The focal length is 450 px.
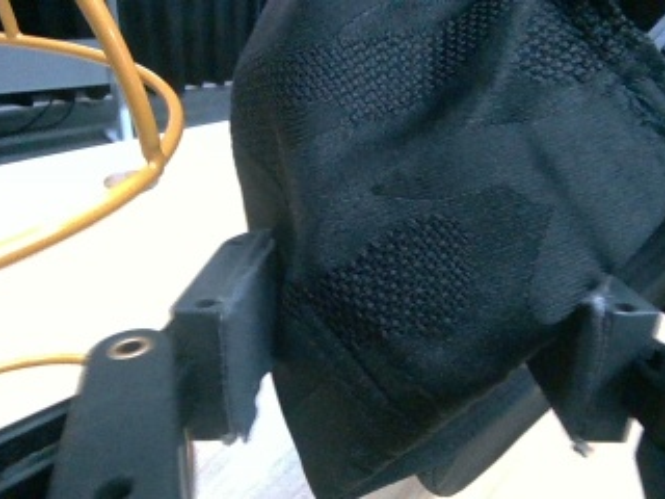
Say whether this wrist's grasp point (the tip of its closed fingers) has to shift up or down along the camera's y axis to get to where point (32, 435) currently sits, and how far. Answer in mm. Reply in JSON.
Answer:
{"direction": "down", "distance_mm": 18}

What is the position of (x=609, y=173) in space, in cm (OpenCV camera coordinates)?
(4.8, -1.3, 7.6)

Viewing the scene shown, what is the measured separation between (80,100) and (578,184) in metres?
2.319

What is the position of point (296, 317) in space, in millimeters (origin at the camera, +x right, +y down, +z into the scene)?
(-7, 13, 87)

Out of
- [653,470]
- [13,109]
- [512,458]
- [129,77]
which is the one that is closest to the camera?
[653,470]

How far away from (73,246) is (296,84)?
0.332 metres

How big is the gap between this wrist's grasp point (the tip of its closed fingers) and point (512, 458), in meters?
0.201

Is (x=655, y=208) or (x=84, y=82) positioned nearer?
(x=655, y=208)

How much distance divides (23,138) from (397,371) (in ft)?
6.881

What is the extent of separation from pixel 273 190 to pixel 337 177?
0.057ft

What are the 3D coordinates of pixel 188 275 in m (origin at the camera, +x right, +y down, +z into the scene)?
(-0.109, 0.020, 0.347)

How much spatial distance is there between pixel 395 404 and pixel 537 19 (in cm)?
7.0

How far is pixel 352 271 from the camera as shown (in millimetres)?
78

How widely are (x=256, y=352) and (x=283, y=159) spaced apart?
3.7 cm

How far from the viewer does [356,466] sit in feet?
0.304

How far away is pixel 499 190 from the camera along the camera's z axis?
74 millimetres

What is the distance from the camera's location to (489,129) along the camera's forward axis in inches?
2.93

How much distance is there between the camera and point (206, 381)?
7.5cm

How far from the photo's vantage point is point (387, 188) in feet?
0.256

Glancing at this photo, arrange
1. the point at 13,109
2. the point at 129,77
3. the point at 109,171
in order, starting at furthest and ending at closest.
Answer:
the point at 13,109 → the point at 109,171 → the point at 129,77

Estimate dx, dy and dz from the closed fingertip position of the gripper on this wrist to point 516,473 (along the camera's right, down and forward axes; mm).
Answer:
(89, 118, 134)

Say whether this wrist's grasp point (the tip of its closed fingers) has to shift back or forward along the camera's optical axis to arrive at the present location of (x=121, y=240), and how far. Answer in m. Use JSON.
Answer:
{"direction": "forward", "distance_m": 0.257}

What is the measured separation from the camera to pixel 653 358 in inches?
2.87

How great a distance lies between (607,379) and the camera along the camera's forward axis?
0.243 feet

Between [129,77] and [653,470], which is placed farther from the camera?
[129,77]

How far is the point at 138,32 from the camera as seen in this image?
2052 millimetres

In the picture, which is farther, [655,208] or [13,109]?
[13,109]
